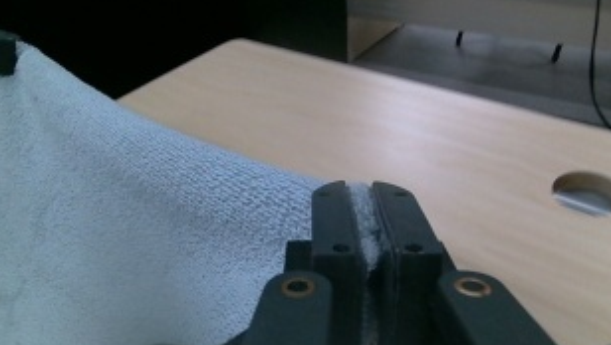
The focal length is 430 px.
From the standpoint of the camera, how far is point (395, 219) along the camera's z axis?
0.088m

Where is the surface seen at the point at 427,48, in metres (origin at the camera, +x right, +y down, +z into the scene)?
(0.571, -0.578, 2.018)

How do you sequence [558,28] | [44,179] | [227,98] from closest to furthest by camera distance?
[44,179], [227,98], [558,28]

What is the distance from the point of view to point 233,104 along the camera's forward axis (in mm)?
535

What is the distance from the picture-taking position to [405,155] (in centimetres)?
39.2

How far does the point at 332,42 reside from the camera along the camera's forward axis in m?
1.444

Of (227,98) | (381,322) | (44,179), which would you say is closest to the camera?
(381,322)

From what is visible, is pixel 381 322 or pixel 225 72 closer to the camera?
pixel 381 322

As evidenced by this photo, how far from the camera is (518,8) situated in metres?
1.340

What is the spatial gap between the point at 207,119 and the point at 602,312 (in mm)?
423

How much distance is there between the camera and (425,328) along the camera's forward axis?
77 mm

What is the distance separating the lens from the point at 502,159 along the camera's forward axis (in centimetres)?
36.4

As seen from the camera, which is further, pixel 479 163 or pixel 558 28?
pixel 558 28

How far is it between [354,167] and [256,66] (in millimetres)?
279

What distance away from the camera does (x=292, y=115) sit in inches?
19.13

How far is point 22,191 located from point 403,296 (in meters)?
0.279

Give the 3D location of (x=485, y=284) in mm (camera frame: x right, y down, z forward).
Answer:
(29, 18, 68)

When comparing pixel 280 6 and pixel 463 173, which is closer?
pixel 463 173

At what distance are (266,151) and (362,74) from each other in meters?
0.172

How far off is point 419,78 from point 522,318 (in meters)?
1.868

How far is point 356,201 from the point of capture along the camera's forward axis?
0.100 metres

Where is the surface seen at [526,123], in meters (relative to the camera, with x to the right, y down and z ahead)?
(0.206, -0.045, 0.395)

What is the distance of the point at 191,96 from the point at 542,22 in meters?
1.210
